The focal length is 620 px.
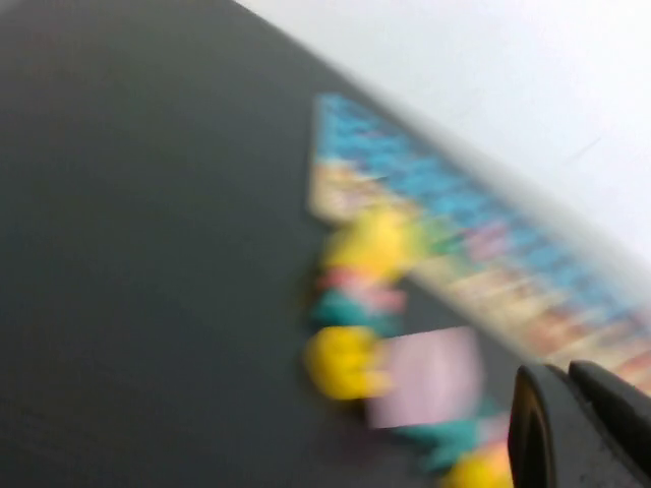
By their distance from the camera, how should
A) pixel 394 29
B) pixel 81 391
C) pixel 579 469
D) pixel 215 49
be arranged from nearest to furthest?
pixel 579 469 < pixel 81 391 < pixel 215 49 < pixel 394 29

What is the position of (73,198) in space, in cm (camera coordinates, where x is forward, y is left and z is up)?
(29.4, 12.0, 2.4)

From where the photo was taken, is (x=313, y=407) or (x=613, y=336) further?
(x=613, y=336)

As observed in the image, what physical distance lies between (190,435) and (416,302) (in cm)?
21.3

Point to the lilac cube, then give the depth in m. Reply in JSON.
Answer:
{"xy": [426, 374], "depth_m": 0.329}

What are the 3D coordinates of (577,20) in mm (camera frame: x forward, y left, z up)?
(626, -249, 230)

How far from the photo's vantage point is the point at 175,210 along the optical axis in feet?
1.097

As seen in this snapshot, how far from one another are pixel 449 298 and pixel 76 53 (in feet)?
0.974

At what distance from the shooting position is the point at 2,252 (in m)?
0.249

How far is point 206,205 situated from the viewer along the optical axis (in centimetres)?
35.5

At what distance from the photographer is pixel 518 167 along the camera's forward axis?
0.719 m

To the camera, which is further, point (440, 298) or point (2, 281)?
point (440, 298)

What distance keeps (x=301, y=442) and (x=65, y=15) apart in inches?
12.28

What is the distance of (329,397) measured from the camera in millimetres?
311

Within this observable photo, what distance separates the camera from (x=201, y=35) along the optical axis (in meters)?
0.509

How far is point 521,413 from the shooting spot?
0.112m

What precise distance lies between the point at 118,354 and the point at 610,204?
653mm

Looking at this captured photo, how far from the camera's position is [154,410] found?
24.3cm
